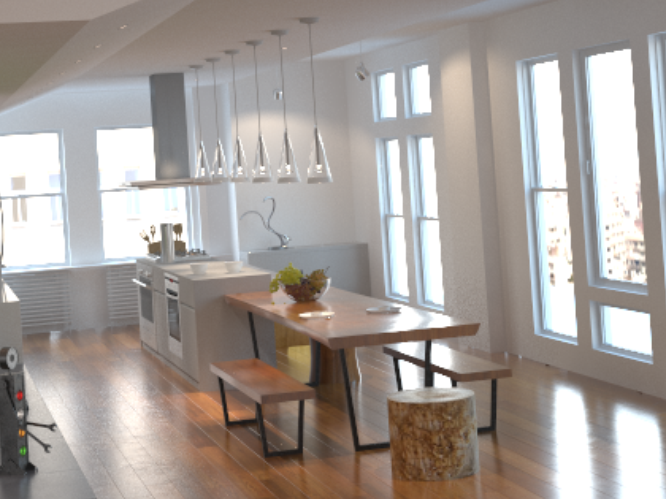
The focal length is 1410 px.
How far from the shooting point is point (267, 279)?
10642mm

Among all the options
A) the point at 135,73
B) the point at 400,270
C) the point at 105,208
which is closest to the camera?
the point at 135,73

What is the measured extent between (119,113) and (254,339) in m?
5.49

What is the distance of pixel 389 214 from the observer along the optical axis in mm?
14398

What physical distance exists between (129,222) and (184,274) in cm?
443

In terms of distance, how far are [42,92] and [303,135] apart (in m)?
3.52

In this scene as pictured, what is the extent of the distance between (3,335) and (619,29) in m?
4.72

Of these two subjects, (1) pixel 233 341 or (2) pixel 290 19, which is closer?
(2) pixel 290 19

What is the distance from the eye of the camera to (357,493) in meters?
7.19

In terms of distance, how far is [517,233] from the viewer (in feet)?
36.7

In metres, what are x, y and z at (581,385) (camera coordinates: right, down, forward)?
(1.70, 0.93, 9.87)

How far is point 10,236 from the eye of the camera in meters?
15.0

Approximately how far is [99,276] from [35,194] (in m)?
1.12

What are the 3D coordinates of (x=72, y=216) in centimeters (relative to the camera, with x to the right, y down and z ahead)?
(-280, -36, 1503)

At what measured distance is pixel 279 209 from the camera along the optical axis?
15.1 m

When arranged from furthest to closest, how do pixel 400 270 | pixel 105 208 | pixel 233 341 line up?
pixel 105 208 → pixel 400 270 → pixel 233 341

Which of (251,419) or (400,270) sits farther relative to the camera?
(400,270)

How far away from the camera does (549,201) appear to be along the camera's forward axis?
10.8 metres

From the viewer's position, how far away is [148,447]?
8.63 m

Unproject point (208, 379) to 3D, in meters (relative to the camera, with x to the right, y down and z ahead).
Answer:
(-0.93, 0.96, 10.56)

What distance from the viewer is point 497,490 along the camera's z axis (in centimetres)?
709

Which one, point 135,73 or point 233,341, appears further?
point 135,73

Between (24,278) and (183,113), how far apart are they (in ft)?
11.0
